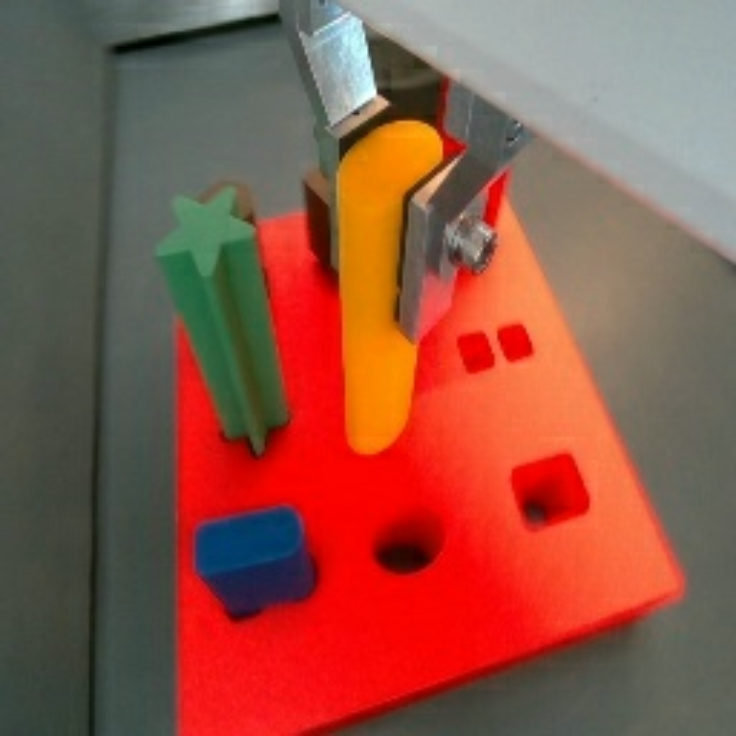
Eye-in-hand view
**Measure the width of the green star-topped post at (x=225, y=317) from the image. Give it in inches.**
1.3 inches.

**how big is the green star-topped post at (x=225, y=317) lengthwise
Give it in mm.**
101 millimeters.

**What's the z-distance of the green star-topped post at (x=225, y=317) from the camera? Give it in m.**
0.168 meters.

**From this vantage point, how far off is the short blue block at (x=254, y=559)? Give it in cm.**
16.1 centimeters.

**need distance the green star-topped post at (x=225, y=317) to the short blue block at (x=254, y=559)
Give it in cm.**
6.7 centimeters.

